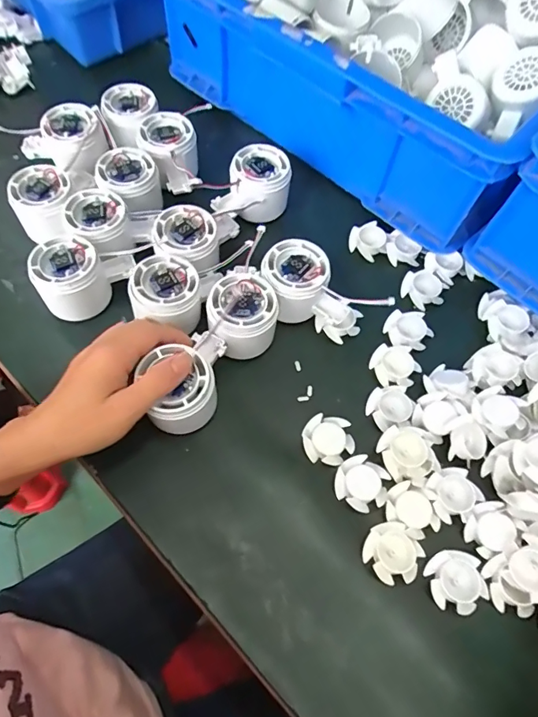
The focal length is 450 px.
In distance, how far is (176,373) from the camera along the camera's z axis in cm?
31.5

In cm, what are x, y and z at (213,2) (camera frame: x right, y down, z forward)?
(-5.5, -34.6, 45.4)

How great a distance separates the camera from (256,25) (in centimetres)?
43.5

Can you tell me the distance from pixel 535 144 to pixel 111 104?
39.2cm

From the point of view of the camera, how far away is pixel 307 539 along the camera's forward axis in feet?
1.09

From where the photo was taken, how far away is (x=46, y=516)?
1012 mm

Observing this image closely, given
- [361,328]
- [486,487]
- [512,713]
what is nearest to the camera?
[512,713]

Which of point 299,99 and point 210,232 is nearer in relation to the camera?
point 210,232

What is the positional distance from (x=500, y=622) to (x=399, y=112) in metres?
0.40

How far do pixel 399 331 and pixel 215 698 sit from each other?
44.4 centimetres

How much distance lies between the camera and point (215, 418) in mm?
361

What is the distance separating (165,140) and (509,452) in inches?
16.41

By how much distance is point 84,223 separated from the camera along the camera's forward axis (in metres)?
0.39

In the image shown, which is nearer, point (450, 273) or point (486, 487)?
point (486, 487)

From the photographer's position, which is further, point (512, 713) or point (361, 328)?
point (361, 328)

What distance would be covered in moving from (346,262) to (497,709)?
0.38 m

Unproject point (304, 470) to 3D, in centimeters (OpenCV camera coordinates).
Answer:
(2.8, 8.9, 35.2)

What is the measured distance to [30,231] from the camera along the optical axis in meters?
0.42

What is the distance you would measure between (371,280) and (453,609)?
0.30 m

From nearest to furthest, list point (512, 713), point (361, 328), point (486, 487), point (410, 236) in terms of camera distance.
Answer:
point (512, 713), point (486, 487), point (361, 328), point (410, 236)

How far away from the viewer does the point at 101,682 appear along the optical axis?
359 millimetres

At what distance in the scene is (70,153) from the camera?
43.1 centimetres

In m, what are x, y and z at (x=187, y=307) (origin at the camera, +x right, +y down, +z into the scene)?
(-0.066, -0.041, 0.362)
